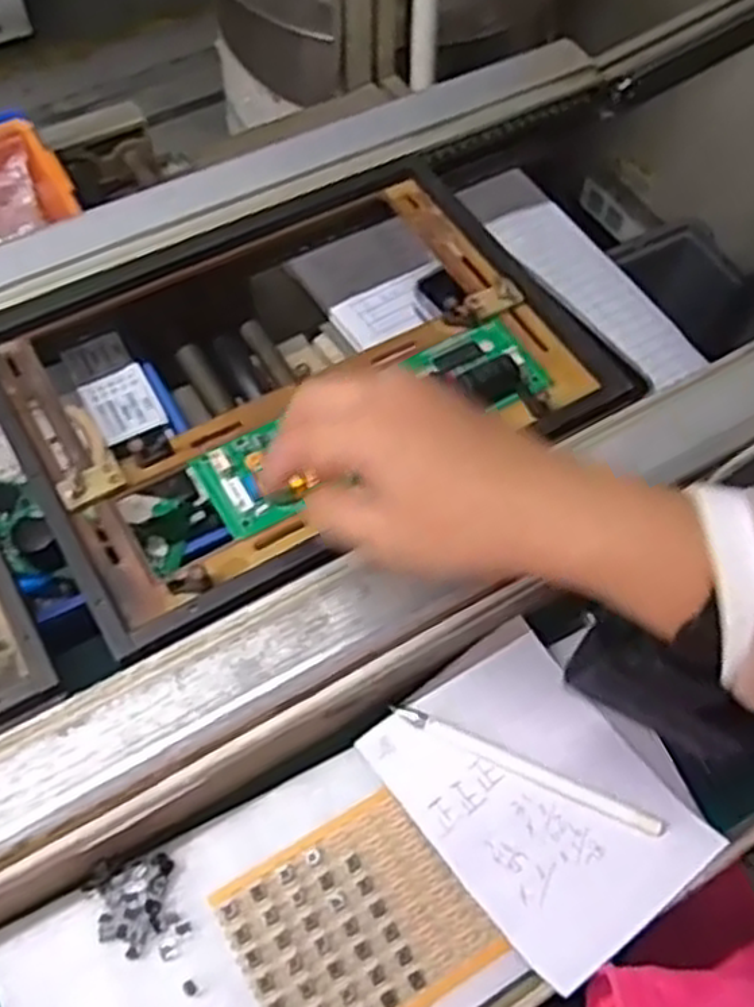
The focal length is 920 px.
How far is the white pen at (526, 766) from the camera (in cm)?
42.8
